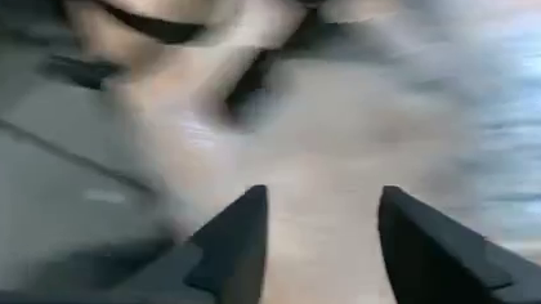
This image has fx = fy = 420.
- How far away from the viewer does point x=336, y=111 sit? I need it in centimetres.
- Looks like 26.1 centimetres.
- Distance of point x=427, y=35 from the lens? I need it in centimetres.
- I'd estimate 25.7 centimetres.
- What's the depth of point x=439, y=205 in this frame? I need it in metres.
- 0.239 metres or so.
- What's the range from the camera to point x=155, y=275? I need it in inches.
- Maybe 2.5 inches.
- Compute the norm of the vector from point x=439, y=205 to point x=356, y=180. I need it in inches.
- About 2.0 inches.
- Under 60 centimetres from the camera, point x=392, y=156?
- yes
